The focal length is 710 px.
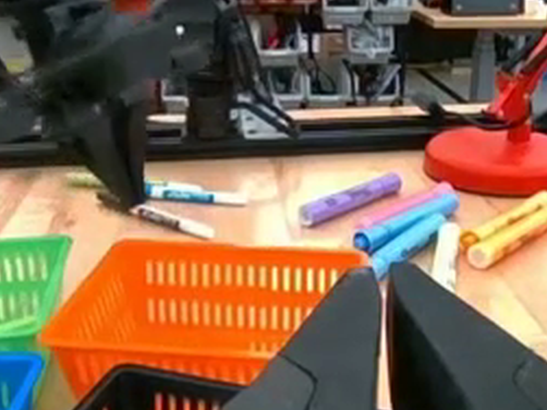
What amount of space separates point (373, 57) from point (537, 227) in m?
1.778

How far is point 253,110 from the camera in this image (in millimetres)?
756

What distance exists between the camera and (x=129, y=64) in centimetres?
43.9

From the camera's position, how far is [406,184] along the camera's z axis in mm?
673

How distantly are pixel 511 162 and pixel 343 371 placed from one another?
2.055ft

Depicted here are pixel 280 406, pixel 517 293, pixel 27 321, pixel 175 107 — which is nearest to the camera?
pixel 280 406

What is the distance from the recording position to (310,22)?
7.476 feet

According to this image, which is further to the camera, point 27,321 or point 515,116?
point 515,116

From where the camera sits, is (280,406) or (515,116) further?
(515,116)

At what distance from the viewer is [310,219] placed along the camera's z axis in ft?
1.919

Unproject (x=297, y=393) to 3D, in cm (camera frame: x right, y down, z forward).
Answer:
(0.2, 1.7, 6.7)

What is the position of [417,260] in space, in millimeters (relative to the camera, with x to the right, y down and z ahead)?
(108, 41, 527)

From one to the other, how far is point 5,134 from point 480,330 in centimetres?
40.2

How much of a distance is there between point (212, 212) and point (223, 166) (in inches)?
4.62

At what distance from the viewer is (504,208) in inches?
24.27

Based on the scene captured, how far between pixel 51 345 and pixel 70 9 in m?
0.222

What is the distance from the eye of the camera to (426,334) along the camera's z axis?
0.080 m

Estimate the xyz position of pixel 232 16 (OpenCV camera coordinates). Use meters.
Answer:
(-0.041, -0.189, 0.707)

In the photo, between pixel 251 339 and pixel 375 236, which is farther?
pixel 375 236

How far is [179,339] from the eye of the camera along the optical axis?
0.436m

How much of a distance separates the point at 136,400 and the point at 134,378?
10 mm

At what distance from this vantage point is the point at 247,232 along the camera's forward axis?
582 mm

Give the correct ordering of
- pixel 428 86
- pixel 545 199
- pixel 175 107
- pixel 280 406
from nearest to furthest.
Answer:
pixel 280 406 → pixel 545 199 → pixel 175 107 → pixel 428 86
